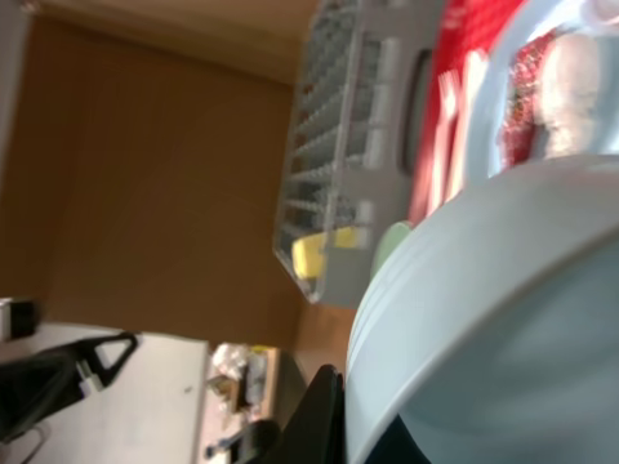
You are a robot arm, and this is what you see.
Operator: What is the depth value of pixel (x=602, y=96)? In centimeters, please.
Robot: Roughly 23.2 cm.
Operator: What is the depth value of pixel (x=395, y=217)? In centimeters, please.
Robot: Roughly 49.0 cm.
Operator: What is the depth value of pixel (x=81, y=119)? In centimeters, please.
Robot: Roughly 101.1 cm.
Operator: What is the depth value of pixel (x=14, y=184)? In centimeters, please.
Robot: Roughly 99.6 cm.
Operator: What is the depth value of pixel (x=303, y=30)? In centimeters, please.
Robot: Roughly 98.5 cm.
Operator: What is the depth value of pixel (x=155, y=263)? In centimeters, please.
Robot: Roughly 105.9 cm.
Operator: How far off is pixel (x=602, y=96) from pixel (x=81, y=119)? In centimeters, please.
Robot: About 106.2 cm.
